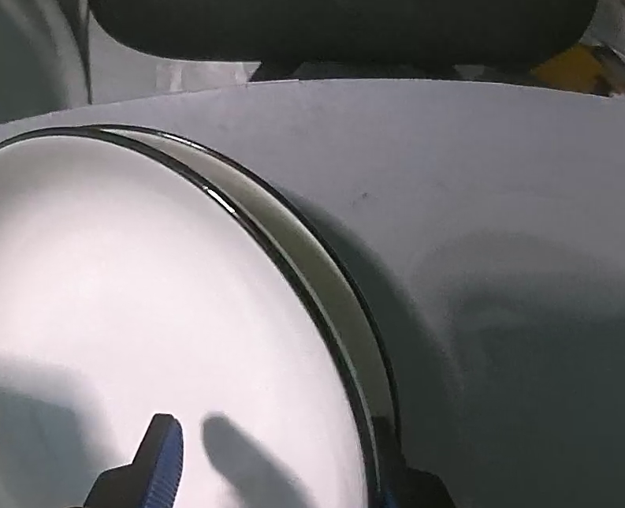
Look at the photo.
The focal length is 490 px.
Which is more close to camera, the spot at (343,106) or the spot at (372,55)?
Answer: The spot at (343,106)
Compute the depth of the spot at (499,452) in camera coordinates. A rough figure will do. Spell it out.
Answer: Fourteen centimetres
distance the spot at (52,145) and the spot at (499,452)
A rough figure will do. Spell it out.
Answer: Sixteen centimetres
What distance is the spot at (541,256) from the camera at? A rough figure will do. Spell it out.
Answer: Thirteen centimetres
how far between the spot at (541,256) and the spot at (343,106)
A rough figure will do. Spell it out.
Answer: Seven centimetres
